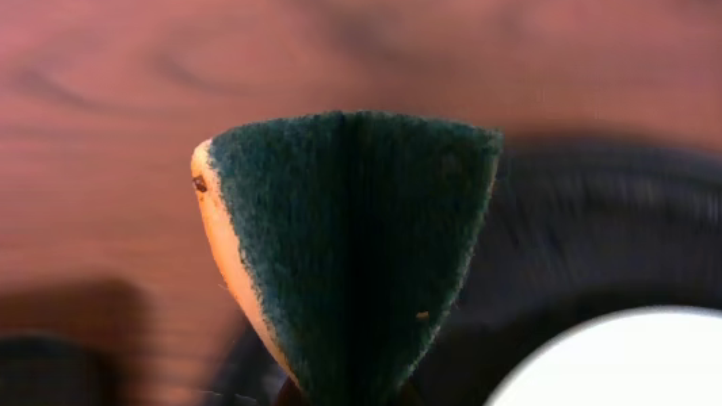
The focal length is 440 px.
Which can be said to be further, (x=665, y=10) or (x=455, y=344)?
(x=665, y=10)

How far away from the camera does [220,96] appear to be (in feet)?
0.761

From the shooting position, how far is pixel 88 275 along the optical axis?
0.673 ft

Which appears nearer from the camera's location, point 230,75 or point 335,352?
point 335,352

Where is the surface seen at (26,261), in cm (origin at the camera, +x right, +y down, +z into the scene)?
(-16.6, 2.9, 20.9)

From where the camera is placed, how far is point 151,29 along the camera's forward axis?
24.8 cm

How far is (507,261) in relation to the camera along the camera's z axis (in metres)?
0.198

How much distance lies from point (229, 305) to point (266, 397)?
0.144ft

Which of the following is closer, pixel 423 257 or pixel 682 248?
pixel 423 257

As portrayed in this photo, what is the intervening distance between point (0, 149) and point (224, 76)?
127mm

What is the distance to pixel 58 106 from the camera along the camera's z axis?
0.771 ft

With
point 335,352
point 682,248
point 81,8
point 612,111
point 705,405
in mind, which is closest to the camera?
point 335,352

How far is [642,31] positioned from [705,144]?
0.216ft

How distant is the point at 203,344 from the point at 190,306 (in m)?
0.019

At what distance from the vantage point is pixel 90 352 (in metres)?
0.194

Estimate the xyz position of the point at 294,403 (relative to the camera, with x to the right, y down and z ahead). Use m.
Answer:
(-0.010, 0.032, 0.067)

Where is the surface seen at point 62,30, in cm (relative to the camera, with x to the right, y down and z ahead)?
(-17.3, -10.0, 25.0)

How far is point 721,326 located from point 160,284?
0.805 feet

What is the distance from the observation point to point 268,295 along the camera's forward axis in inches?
2.80

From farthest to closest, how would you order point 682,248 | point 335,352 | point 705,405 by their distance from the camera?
point 682,248, point 705,405, point 335,352

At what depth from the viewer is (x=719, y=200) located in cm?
20.0

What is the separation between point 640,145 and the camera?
212 millimetres

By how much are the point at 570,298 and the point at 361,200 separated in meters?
0.153
